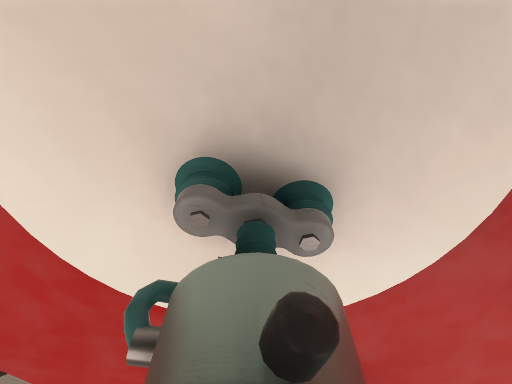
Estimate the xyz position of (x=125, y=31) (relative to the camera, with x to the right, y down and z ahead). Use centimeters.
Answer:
(-4.6, -5.7, 9.5)

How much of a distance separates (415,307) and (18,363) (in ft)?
1.238

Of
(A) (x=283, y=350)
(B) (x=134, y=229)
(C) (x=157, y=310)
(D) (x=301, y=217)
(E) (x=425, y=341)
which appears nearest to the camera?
(A) (x=283, y=350)

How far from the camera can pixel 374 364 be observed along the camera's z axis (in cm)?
26.5

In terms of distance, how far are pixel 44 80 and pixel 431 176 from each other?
6.74 inches

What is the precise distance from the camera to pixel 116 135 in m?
0.116

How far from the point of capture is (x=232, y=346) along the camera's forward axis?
0.049 metres

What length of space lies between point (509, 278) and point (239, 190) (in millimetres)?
212

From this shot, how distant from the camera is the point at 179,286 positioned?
0.231 feet

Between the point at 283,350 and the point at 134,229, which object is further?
the point at 134,229

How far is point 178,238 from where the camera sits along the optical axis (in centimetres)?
14.9

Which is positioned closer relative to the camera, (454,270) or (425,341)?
(454,270)

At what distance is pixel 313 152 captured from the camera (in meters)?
0.120

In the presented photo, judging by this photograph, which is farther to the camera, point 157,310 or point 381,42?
point 157,310

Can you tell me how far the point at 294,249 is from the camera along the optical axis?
0.393 feet

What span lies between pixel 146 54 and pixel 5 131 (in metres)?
0.075

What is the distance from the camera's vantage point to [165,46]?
97 millimetres

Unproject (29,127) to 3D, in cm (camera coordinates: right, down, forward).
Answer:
(-9.7, -2.8, 11.4)

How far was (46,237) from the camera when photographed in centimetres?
15.3

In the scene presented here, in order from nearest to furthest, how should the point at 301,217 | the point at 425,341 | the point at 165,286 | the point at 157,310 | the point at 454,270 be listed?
the point at 165,286, the point at 301,217, the point at 454,270, the point at 157,310, the point at 425,341

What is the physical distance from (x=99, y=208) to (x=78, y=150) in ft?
0.107

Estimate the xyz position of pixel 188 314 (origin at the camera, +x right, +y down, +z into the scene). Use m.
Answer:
(-0.015, 0.027, 0.059)

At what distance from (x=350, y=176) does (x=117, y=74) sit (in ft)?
0.354
